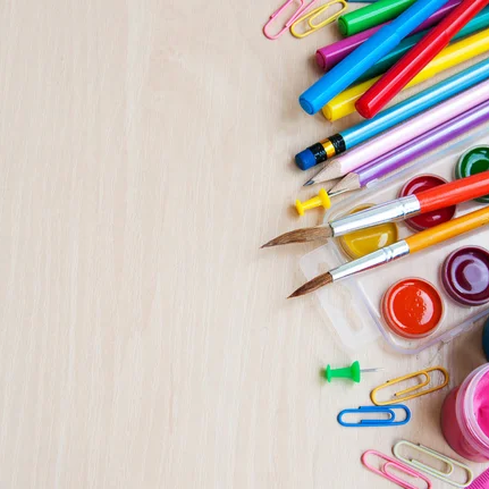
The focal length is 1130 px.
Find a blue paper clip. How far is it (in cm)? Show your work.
Pixel: (376, 422)
Edges: (337, 418), (410, 414)
Size in the image = √((410 - 337)² + (418 - 414)²) = 73 px
Physical size ≈ 2.7 cm
Depth = focal length · physical size / size in the image = 1130 · 2.7 / 73 = 41.8 cm
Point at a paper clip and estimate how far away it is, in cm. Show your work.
Pixel: (410, 388)
Edges: (371, 399), (447, 374)
Size in the image = √((447 - 371)² + (399 - 374)²) = 80 px
Physical size ≈ 3.0 cm
Depth = focal length · physical size / size in the image = 1130 · 3.0 / 80 = 42.4 cm
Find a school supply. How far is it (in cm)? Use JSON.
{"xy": [429, 98], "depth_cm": 44.8}
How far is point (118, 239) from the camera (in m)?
0.42
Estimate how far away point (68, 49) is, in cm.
44.2
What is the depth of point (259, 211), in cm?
43.2
